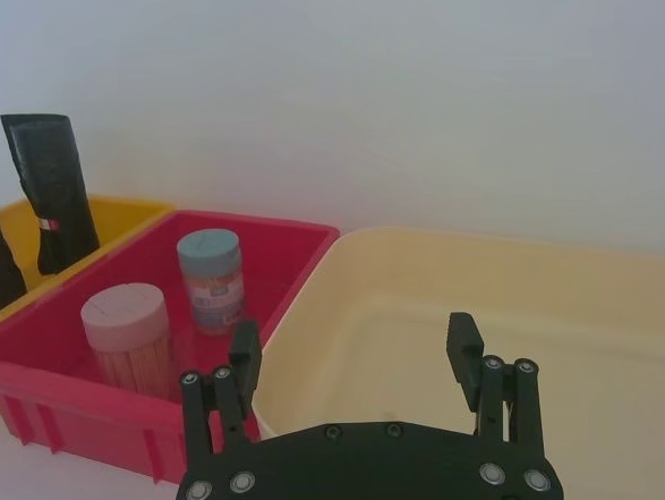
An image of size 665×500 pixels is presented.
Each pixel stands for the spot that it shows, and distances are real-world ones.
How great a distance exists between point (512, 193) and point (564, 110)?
7.9cm

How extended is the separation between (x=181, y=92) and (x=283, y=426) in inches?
13.30

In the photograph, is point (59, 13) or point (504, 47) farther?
point (59, 13)

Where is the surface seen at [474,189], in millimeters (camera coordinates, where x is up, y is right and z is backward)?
(55, 129, -405)

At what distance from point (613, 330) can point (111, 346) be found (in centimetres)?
39.1

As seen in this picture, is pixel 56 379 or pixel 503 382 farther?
pixel 56 379

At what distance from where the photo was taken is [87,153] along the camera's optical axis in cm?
52.0

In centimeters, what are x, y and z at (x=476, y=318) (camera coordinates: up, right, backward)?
(-6.2, 13.1, -40.5)

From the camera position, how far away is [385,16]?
358 mm

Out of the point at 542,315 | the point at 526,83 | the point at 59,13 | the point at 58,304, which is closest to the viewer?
the point at 58,304

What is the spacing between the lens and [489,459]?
105 mm

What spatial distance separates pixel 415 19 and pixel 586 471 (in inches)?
13.47

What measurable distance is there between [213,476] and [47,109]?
0.55 metres

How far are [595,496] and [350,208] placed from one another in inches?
11.83

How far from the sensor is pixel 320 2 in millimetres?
367

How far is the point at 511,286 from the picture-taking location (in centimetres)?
39.4

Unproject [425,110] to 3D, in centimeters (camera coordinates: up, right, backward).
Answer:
(12.1, 8.1, -38.5)

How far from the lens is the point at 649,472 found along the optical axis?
0.880 ft

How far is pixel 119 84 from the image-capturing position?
46.3cm

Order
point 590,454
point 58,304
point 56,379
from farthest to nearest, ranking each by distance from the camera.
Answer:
point 58,304 > point 590,454 > point 56,379

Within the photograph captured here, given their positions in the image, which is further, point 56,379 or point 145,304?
point 145,304

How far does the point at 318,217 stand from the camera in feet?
1.53

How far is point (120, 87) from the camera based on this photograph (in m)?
0.46
